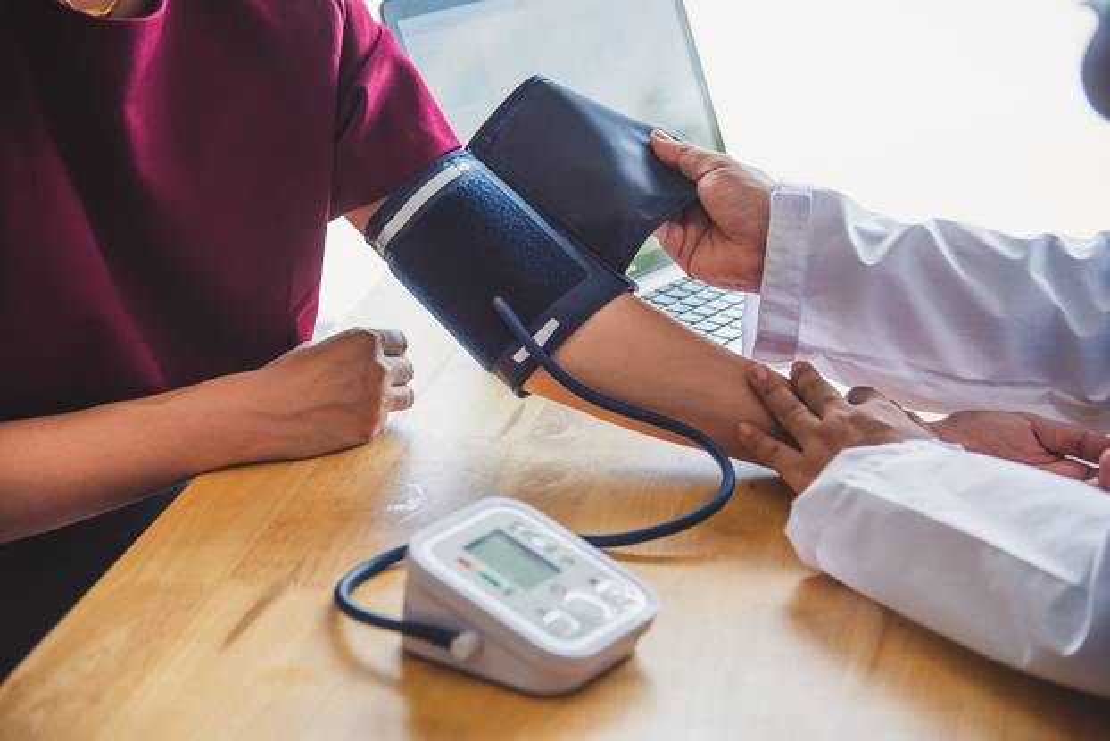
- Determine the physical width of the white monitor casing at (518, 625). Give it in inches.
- roughly 5.1 in
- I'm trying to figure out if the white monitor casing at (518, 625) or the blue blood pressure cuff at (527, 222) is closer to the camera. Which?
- Looks like the white monitor casing.
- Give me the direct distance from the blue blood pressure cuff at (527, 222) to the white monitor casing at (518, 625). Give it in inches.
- 14.9 in or so.
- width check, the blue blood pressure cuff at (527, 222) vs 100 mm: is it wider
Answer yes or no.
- yes
